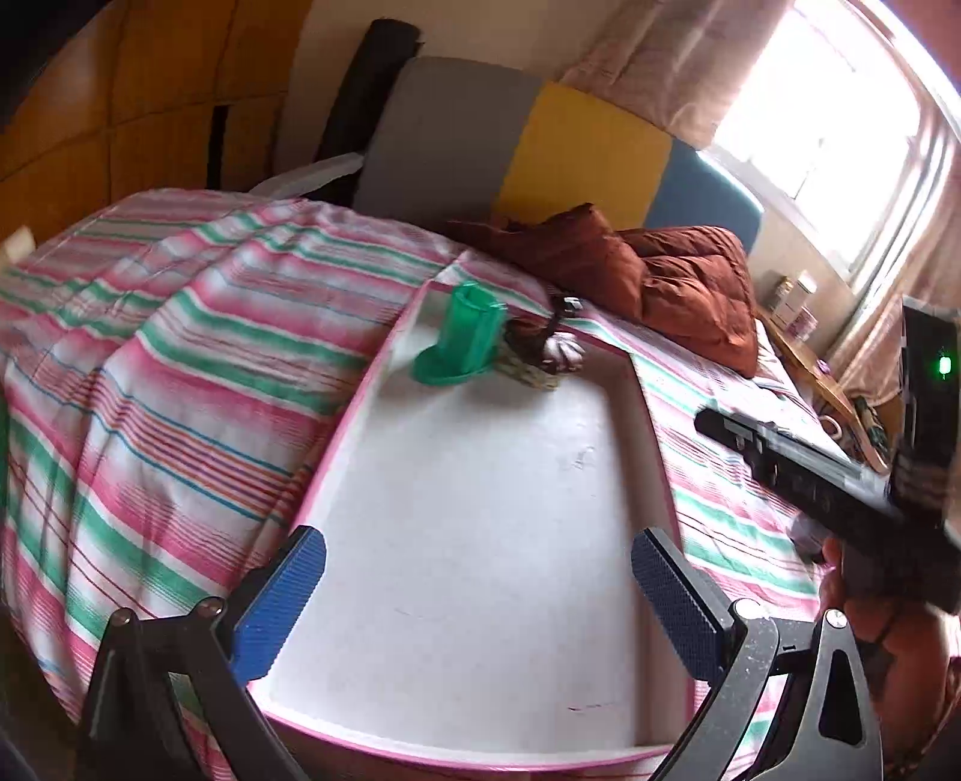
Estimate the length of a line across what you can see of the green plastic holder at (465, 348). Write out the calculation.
True size ~ 6.9 cm
Edges: (440, 384), (491, 293)
Size in pixels = sqrt((491 - 440)**2 + (384 - 293)**2) = 104 px
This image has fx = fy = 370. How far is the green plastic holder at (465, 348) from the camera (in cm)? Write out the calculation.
Depth = focal length * true size / size in pixels = 370 * 6.9 / 104 = 24.5 cm
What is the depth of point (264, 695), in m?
0.098
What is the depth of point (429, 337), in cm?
27.6
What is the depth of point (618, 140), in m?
0.696
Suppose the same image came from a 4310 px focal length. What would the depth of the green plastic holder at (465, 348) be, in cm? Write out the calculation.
Depth = focal length * true size / size in pixels = 4310 * 6.9 / 104 = 286.0 cm
